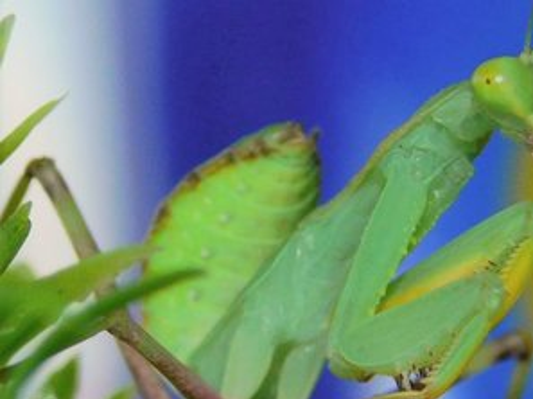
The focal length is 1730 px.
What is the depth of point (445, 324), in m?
0.216
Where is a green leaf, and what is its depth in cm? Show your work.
Pixel: (103, 311)
Opposite edges: (34, 353), (192, 270)
Size in pixels = √((192 - 34)² + (353 - 270)²) = 178 px
Physical size ≈ 1.8 cm
Distance = focal length · physical size / size in pixels = 1730 · 1.8 / 178 = 17.5 cm
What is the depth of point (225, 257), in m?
0.258
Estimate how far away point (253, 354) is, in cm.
24.8
